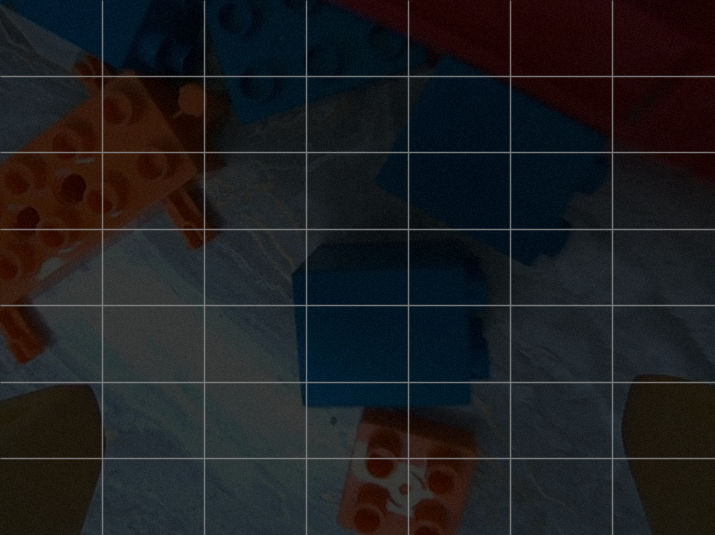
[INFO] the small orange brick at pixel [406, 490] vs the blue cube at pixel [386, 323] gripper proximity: The blue cube.
